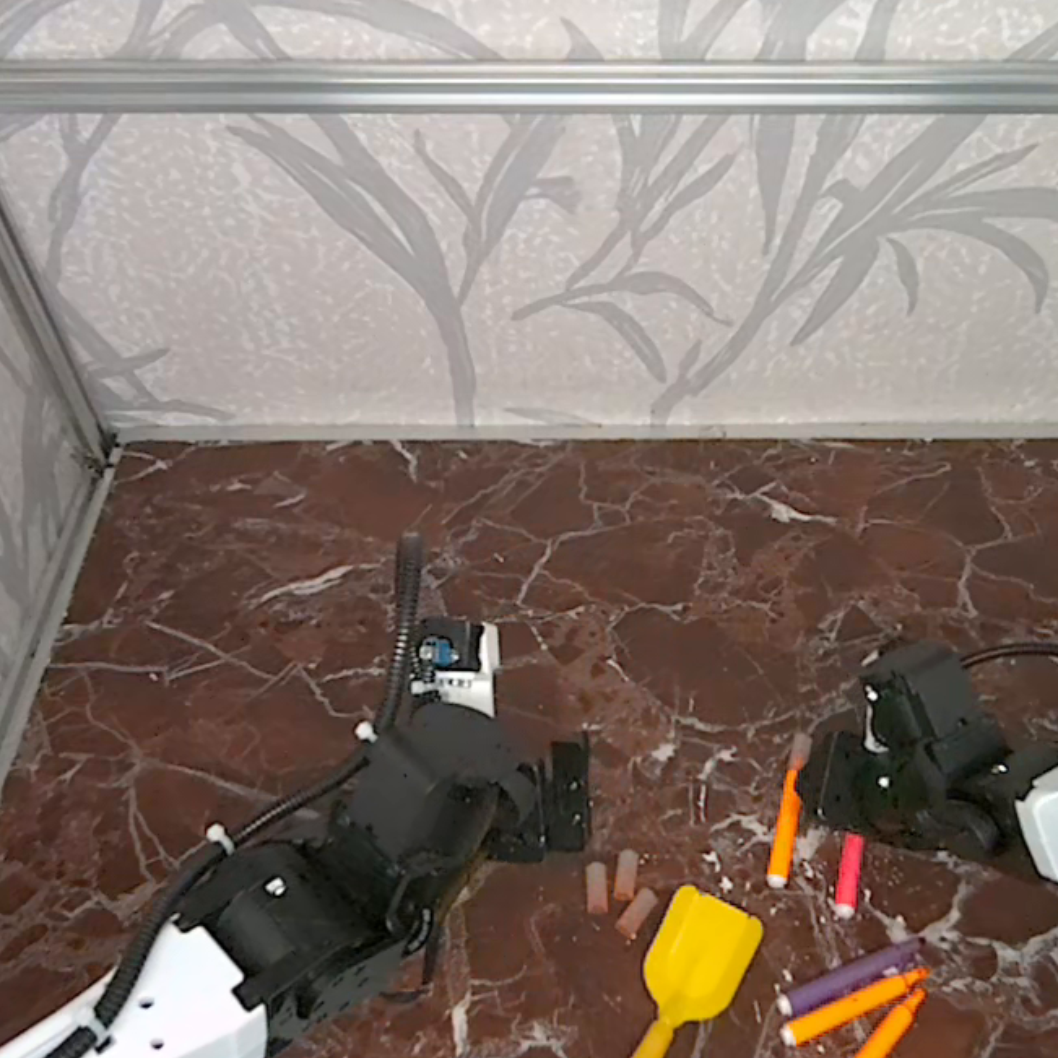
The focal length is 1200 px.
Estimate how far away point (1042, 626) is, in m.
1.091
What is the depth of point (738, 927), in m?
0.888
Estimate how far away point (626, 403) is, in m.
1.264
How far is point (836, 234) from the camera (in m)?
1.104
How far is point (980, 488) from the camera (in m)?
1.201
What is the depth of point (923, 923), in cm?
91.0
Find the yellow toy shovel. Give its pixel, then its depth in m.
(701, 958), 0.882 m
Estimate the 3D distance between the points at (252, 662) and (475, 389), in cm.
36.5
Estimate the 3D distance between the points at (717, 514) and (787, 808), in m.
0.328
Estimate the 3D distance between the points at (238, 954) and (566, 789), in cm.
22.6
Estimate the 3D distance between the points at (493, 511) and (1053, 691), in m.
0.546
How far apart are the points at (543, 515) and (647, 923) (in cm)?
43.1
